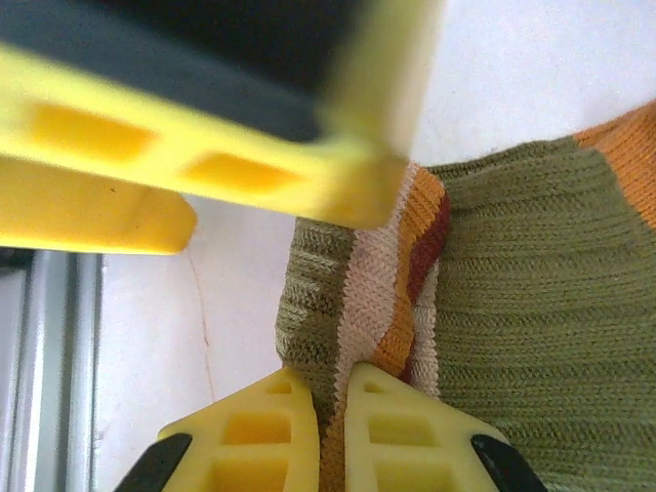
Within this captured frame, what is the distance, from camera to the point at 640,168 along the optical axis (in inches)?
3.30

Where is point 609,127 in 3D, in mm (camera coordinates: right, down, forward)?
(67, -28, 94)

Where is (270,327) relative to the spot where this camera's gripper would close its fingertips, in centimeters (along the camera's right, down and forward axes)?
(-1.9, -0.8, 3.1)

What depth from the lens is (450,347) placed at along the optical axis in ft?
0.296

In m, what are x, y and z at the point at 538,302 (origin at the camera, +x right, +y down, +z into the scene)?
(0.045, 0.012, 0.085)

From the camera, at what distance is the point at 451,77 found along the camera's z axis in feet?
0.382

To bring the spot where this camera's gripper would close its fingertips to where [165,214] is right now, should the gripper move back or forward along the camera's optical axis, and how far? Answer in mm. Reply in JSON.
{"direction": "forward", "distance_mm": 32}

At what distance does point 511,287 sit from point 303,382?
1.93 inches

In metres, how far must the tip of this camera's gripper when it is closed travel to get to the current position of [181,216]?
0.075

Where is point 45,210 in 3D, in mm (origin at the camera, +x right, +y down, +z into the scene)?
(-72, -9, 102)

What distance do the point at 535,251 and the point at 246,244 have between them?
87mm

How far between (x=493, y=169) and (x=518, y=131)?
0.056 ft

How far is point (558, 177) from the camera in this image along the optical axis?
8.9 cm

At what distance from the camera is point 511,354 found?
8.4 centimetres

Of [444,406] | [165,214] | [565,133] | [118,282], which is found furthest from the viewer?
[118,282]

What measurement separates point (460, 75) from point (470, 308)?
0.224 feet

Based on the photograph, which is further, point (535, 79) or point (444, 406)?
point (535, 79)

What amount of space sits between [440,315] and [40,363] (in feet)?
0.558

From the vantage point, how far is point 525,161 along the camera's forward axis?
9.4 centimetres

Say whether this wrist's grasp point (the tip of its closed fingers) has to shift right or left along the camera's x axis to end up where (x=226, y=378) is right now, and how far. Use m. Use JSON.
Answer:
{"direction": "left", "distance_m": 0.033}

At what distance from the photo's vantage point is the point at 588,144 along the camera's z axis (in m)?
0.095

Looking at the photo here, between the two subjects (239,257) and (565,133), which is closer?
(565,133)

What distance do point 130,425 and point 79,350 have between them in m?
0.052

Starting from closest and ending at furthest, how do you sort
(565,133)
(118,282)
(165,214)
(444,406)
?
(444,406) < (565,133) < (165,214) < (118,282)

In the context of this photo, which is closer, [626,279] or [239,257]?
[626,279]

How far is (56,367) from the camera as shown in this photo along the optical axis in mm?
171

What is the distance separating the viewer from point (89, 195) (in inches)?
4.31
